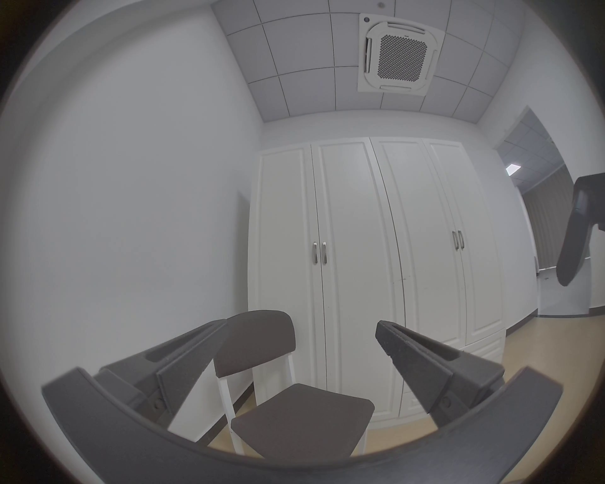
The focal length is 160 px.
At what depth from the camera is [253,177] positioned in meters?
0.978

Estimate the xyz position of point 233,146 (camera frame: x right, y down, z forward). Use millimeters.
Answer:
(-557, -782, 1159)

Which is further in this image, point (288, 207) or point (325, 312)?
point (288, 207)

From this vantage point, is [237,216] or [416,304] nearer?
[416,304]

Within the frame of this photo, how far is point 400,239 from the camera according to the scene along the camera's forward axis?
2.487ft

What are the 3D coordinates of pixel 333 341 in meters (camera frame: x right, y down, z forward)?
(0.152, 0.475, 0.704)

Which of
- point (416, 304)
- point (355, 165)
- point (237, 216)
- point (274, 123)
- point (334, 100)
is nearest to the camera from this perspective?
point (416, 304)

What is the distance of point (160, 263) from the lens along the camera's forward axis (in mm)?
541

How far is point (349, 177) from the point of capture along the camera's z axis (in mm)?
881

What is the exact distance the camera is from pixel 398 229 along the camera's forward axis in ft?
2.530

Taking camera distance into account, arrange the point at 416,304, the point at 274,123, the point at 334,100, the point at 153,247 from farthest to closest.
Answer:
the point at 274,123 → the point at 334,100 → the point at 416,304 → the point at 153,247

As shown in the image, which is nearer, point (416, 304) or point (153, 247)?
point (153, 247)

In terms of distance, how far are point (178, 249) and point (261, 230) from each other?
0.439 metres

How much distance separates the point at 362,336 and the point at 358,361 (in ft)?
0.438

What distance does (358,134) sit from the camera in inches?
62.97

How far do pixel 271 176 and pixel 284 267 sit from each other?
564 mm

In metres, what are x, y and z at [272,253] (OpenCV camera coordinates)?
(-0.157, 0.055, 0.855)

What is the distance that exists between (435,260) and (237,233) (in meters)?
1.273

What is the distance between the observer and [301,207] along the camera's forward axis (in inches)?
34.87

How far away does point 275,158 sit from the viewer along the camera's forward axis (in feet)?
3.283

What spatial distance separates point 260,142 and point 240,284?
62.82 inches

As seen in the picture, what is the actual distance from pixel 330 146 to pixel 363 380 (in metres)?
1.339

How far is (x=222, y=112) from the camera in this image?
969 millimetres
